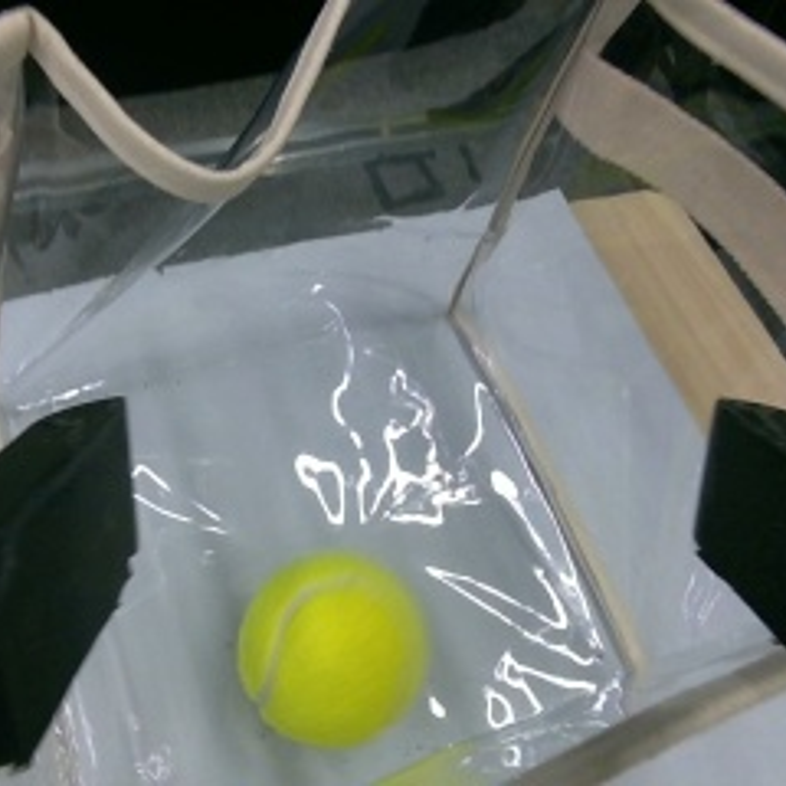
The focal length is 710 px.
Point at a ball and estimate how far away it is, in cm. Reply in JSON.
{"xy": [335, 646], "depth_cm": 24.7}
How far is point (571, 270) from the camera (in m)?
0.387
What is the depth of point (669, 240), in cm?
40.9
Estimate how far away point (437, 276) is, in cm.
37.1
